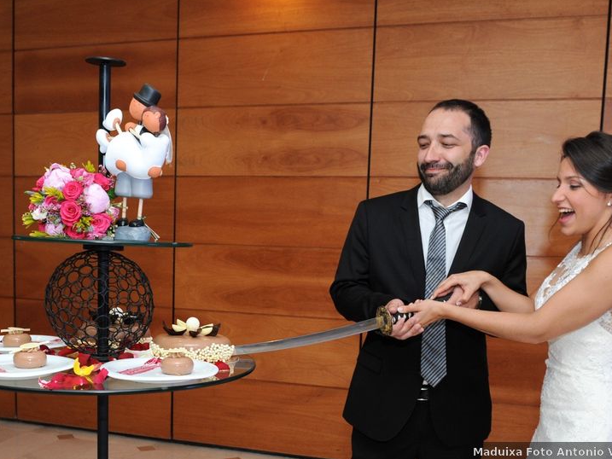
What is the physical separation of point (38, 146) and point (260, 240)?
1.93 m

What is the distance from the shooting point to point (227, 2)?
3741 millimetres

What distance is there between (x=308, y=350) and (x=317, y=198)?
104 centimetres

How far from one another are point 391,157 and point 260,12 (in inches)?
53.7

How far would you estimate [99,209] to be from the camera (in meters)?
1.59

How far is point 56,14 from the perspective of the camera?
4123mm

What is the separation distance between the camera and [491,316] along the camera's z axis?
1625 mm

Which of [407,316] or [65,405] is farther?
[65,405]

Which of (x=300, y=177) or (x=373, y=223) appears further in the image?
(x=300, y=177)

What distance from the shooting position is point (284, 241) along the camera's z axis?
3667mm

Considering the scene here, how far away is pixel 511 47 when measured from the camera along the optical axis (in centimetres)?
321

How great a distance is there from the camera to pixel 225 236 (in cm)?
379

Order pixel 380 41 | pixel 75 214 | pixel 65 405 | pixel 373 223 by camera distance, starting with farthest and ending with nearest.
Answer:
pixel 65 405 > pixel 380 41 > pixel 373 223 > pixel 75 214

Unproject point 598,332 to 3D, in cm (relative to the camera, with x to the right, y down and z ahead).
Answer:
(90, 32, 160)

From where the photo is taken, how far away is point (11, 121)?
4256 mm

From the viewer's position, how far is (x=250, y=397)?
378 centimetres

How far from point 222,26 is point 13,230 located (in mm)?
2267

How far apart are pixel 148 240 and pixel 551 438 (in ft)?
4.56

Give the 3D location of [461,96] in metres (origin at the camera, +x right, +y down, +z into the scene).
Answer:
(0.97, -0.83, 3.31)

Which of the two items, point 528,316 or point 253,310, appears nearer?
point 528,316

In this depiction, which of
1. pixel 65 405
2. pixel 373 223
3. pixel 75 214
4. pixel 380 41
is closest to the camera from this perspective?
pixel 75 214

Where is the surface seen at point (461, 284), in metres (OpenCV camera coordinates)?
(0.51, 0.18, 1.75)

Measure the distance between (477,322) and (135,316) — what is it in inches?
42.2
